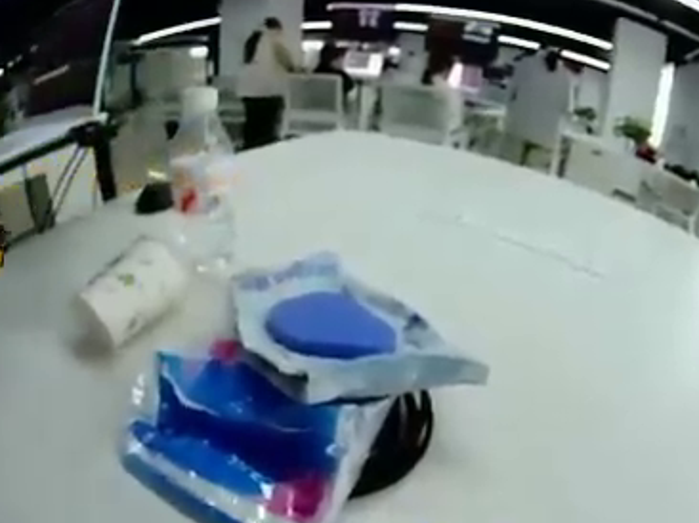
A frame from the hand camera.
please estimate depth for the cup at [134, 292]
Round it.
10 in

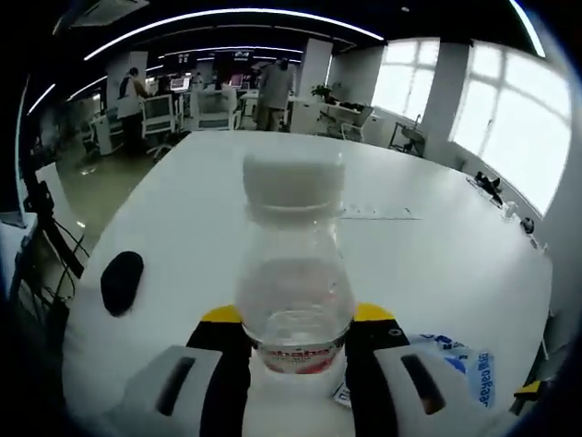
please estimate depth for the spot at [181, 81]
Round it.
85 in

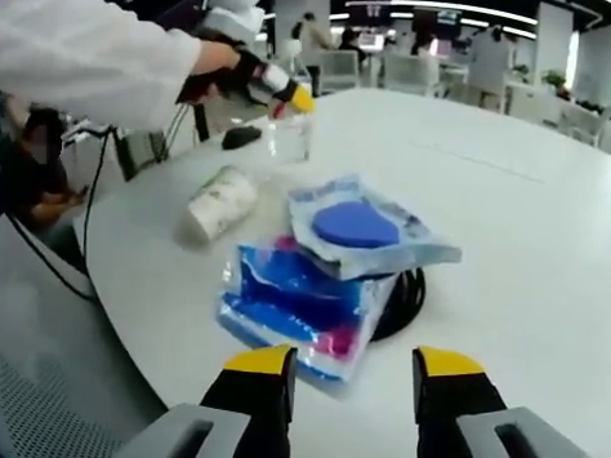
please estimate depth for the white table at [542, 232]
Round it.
10 in

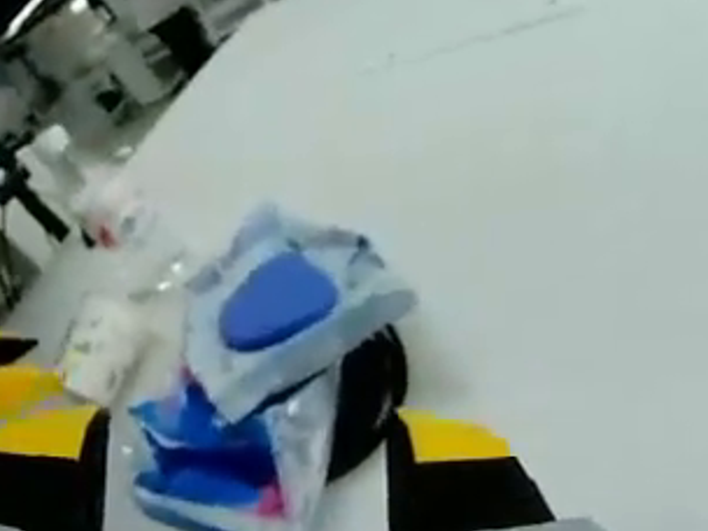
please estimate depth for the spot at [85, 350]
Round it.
13 in

